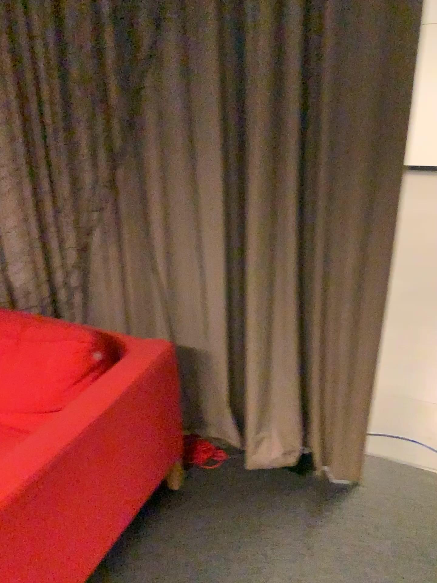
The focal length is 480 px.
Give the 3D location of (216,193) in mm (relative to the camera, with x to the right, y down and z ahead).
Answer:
(-5, -312, 1650)

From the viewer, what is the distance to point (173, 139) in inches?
64.9

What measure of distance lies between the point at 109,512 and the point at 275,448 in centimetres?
72

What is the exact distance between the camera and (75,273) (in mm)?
1924

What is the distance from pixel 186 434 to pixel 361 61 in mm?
1577

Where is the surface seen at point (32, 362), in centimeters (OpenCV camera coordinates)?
(-61, 25, 159)

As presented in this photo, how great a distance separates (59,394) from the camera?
1502 millimetres

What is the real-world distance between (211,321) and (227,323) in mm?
93

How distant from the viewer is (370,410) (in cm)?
229

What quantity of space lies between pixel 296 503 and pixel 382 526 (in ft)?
1.01

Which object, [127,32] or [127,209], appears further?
[127,209]

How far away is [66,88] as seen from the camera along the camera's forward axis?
1.67m

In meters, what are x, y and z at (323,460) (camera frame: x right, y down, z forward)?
(0.41, 0.68, 1.89)

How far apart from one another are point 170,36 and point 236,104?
0.29 metres

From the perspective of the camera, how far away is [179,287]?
1859mm

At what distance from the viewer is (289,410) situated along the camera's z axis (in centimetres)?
191

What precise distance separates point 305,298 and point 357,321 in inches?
8.0

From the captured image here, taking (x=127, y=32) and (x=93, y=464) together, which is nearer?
(x=93, y=464)

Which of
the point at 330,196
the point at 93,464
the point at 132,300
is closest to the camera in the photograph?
the point at 93,464

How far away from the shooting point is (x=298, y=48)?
1.38 m

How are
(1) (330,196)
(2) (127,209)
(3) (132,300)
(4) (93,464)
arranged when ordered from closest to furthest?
(4) (93,464)
(1) (330,196)
(2) (127,209)
(3) (132,300)

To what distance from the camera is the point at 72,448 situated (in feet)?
4.23
